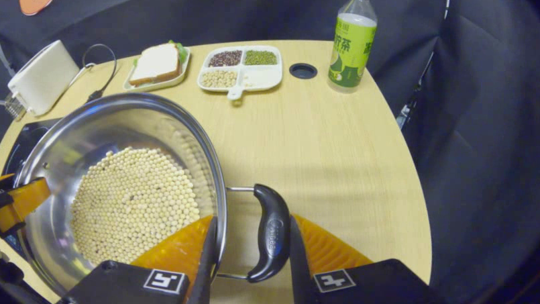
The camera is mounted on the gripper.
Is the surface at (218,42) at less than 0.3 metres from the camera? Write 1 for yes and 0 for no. 0
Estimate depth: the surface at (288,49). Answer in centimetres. Somewhere near 45.1 centimetres.
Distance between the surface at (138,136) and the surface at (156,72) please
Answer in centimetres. Roughly 22.7 centimetres in a straight line.
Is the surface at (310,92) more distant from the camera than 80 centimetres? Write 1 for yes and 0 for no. 0
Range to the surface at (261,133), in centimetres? I'd say 31.1 centimetres.
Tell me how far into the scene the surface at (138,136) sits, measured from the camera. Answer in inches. It's 8.6 inches away.
